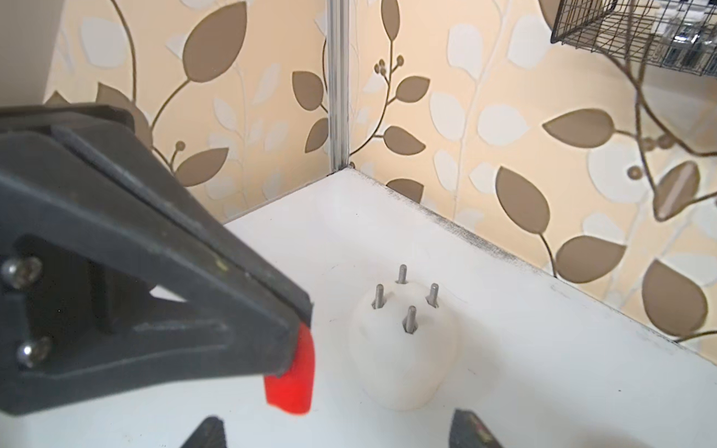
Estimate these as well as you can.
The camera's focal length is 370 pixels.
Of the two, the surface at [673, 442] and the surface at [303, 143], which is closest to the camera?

surface at [673, 442]

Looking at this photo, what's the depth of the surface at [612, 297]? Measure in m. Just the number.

0.560

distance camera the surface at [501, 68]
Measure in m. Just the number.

0.546

